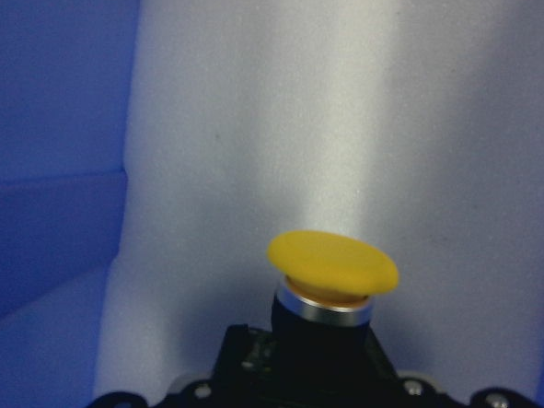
### Pixel (135,57): less than 6.6 centimetres from camera? Write 1 for yes and 0 for no.
0

### Is pixel (534,306) at less than 40 centimetres from the camera? Write 1 for yes and 0 for no.
1

### I'd like to know how much farther pixel (236,224) is than pixel (491,394) from where the camera is. (Unit: cm) Spell it out.
Six centimetres.

### How far from the camera would you say pixel (411,40) is (cm)? Spell it out.
Sixteen centimetres.

